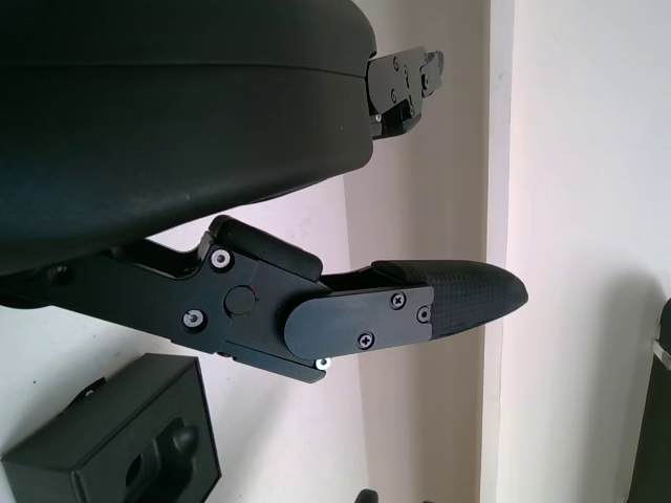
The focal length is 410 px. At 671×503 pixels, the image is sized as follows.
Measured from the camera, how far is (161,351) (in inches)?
8.66

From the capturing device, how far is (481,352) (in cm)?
54.6

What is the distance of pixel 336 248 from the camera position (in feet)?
1.611

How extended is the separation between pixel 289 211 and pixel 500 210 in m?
0.260

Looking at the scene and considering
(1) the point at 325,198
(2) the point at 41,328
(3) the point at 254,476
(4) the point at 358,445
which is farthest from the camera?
(4) the point at 358,445

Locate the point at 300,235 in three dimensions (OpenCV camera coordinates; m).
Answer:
(-0.032, -0.012, 0.389)

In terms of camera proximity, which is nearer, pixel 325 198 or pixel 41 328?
pixel 41 328

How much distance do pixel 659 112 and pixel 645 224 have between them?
0.129 metres

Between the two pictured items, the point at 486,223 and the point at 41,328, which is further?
the point at 486,223

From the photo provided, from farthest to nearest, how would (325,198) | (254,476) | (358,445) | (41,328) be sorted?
1. (358,445)
2. (325,198)
3. (254,476)
4. (41,328)

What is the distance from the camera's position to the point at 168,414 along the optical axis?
180 millimetres

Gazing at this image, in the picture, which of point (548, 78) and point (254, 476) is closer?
point (254, 476)

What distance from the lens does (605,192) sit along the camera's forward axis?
0.485 metres

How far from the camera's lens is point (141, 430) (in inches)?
6.49

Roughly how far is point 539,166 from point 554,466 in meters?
0.454

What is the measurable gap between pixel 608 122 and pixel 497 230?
0.171 m

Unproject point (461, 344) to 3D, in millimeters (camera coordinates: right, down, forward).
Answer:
(174, 132, 562)

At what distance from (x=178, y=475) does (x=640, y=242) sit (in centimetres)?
55.4

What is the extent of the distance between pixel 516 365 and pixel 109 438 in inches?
21.35

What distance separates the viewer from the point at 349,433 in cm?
55.4

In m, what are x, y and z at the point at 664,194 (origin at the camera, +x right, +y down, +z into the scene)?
(0.387, -0.063, 0.478)

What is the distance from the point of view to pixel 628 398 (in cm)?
56.4

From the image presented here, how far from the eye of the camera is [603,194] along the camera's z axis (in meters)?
0.486
